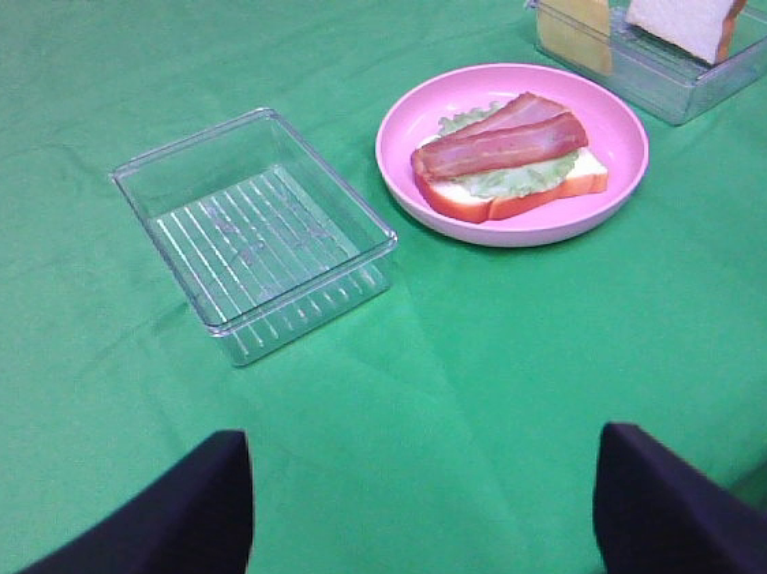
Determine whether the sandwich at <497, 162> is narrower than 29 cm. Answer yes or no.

yes

